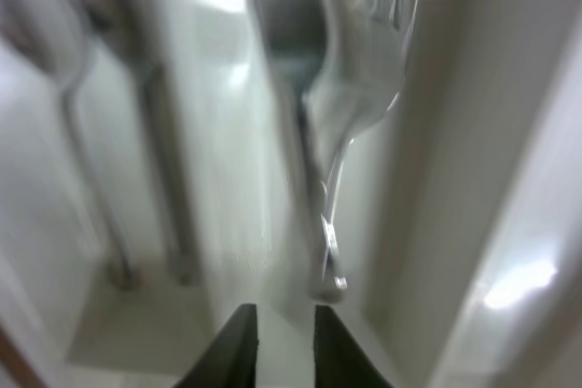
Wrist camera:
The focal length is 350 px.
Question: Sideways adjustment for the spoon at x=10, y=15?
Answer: 108 millimetres to the left

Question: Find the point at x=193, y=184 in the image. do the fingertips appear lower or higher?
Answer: lower

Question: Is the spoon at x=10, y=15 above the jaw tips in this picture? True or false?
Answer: true

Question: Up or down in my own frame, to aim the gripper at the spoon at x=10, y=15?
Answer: up

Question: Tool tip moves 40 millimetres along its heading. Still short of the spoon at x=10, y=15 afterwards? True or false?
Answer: true

